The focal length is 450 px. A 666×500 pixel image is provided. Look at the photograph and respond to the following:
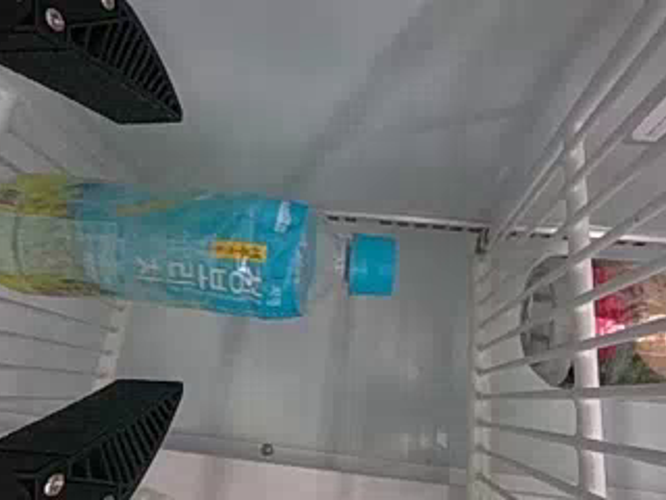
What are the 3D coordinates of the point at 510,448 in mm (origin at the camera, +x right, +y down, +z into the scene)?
(136, 153, 341)

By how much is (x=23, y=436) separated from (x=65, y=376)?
23.0cm

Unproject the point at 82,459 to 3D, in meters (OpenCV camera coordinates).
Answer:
(-0.064, 0.054, 0.117)

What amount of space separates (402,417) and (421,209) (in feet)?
0.537

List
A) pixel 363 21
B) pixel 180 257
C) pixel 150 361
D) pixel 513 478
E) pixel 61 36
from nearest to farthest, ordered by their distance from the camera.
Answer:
pixel 61 36, pixel 363 21, pixel 180 257, pixel 513 478, pixel 150 361

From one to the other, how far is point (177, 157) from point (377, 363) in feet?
0.710

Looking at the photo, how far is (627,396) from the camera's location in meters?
0.132

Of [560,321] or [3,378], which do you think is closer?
[560,321]

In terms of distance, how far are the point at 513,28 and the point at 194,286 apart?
171mm

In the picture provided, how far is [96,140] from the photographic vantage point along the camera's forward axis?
0.291m

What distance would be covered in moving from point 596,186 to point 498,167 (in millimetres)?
63

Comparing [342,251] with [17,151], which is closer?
[342,251]

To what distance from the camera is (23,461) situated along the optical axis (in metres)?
0.110

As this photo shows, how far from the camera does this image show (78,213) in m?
0.218

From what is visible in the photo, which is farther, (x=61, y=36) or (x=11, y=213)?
(x=11, y=213)

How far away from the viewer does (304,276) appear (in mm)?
211

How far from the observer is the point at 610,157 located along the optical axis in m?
0.241

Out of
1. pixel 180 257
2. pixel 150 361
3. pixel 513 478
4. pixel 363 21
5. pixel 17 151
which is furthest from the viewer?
pixel 150 361

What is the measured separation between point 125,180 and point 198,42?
0.178 m

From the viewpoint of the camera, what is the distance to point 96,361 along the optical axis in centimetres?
34.8

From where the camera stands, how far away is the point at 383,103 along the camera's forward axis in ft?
0.728

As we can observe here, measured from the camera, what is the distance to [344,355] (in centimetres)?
36.9

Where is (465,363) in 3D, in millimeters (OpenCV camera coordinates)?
(107, 91, 360)
